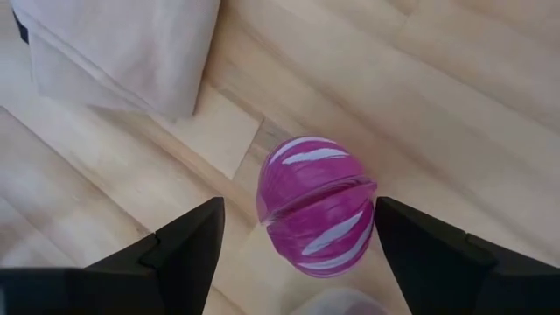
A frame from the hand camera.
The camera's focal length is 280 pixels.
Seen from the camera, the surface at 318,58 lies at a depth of 4.7 in.
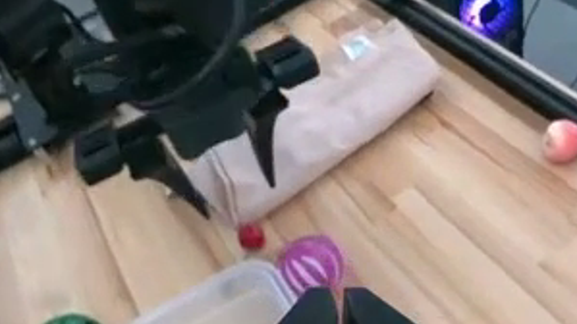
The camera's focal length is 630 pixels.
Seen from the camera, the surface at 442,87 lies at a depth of 24.3 in.
